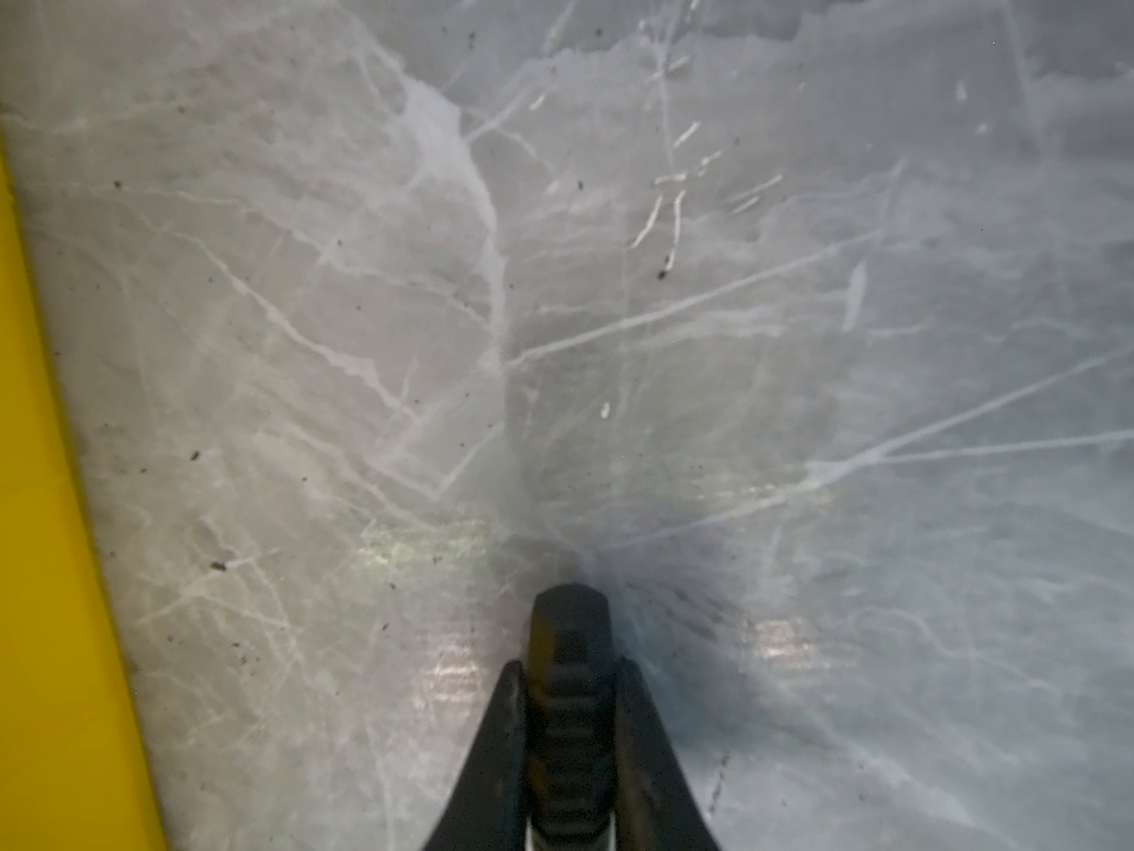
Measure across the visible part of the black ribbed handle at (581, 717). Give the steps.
Physical size ≈ 1.4 cm
Edges: (529, 717), (613, 717)
Size in pixels = 613 - 529 = 84 px
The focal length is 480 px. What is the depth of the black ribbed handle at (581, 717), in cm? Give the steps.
Depth = focal length × physical size / size in pixels = 480 × 1.4 / 84 = 8.0 cm
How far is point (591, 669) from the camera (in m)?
0.082
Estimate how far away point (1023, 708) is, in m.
0.092
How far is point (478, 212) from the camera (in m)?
0.091
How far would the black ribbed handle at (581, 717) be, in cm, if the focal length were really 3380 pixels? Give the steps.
Depth = focal length × physical size / size in pixels = 3380 × 1.4 / 84 = 56.3 cm
